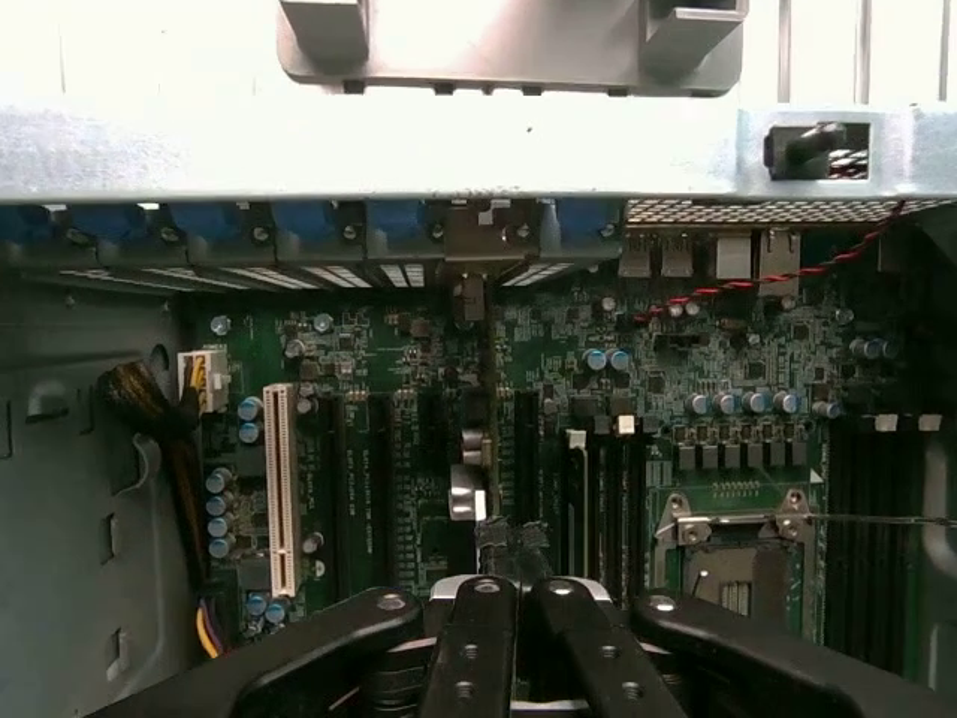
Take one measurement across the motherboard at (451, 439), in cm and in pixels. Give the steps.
Physical size ≈ 27.8 cm
Opposite edges: (202, 440), (830, 438)
Size in the image = √((830 − 202)² + (440 − 438)²) = 628 px
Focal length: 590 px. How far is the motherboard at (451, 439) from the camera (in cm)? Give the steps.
Distance from the camera = focal length × physical size ÷ size in the image = 590 × 27.8 ÷ 628 = 26.1 cm
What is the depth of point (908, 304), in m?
0.27
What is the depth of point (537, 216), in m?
0.14
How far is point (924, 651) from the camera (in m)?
0.27
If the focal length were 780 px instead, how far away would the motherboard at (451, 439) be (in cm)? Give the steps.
Distance from the camera = focal length × physical size ÷ size in the image = 780 × 27.8 ÷ 628 = 34.5 cm
